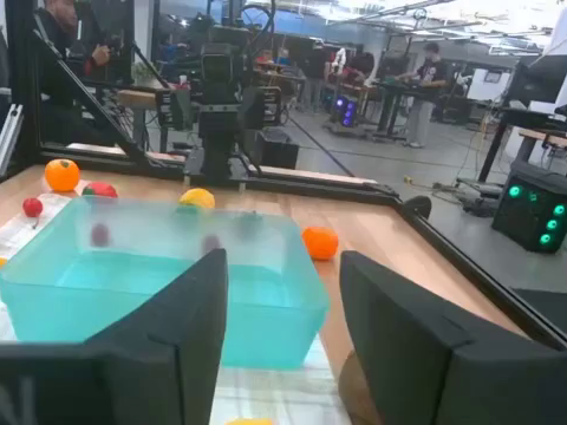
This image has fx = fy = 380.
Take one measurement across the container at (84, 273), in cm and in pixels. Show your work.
Actual size ≈ 25.1 cm
Edge pixels: (6, 263), (328, 298)
Size in pixels = √((328 − 6)² + (298 − 263)²) = 324 px
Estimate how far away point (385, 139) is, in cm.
515.6
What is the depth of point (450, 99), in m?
4.832
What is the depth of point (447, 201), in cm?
389.4
